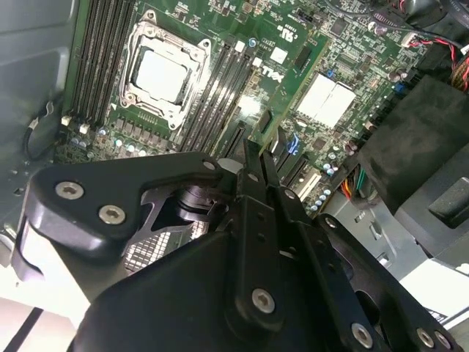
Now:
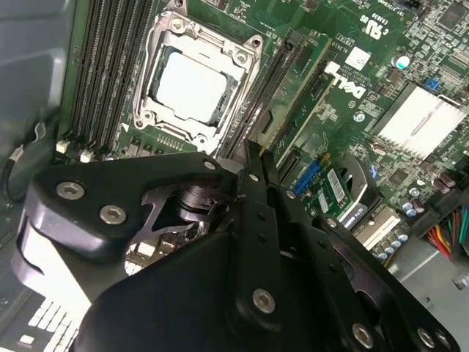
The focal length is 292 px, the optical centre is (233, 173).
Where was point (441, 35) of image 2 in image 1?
[333, 39]
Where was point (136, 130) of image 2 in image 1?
[122, 109]
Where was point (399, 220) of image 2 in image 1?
[320, 176]
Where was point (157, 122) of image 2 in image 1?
[137, 102]
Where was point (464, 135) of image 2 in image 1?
[361, 111]
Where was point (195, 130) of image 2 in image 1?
[165, 108]
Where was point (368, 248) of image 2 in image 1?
[300, 200]
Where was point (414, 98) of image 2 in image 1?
[321, 84]
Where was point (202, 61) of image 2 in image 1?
[168, 56]
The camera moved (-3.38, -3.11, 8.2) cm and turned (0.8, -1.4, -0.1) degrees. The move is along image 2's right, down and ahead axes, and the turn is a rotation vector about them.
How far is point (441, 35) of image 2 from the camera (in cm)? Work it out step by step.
Same point in image 1: (333, 39)
Lens distortion: small
With the camera's turn undone = (333, 39) rotated by (-0.8, 1.4, 0.1) degrees = (341, 43)
Parallax in x = 341 − 441 = -100 px
Pixels from centre = 341 − 233 = 108 px
Depth = (focal length × move right − pixels from centre × move ahead) / parallax = (292 × (-3.38) − 108 × 8.2) / (-100) = (-986.96 − 885.6) / (-100) = -1872.56 / (-100) = 18.7 cm
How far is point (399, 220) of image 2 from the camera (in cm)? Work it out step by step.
Same point in image 1: (320, 176)
Lens distortion: small
With the camera's turn undone = (320, 176) rotated by (-0.8, 1.4, 0.1) degrees = (328, 180)
Parallax in x = 328 − 399 = -71 px
Pixels from centre = 328 − 233 = 95 px
Depth = (focal length × move right − pixels from centre × move ahead) / parallax = (292 × (-3.38) − 95 × 8.2) / (-71) = (-986.96 − 779) / (-71) = -1765.96 / (-71) = 24.9 cm
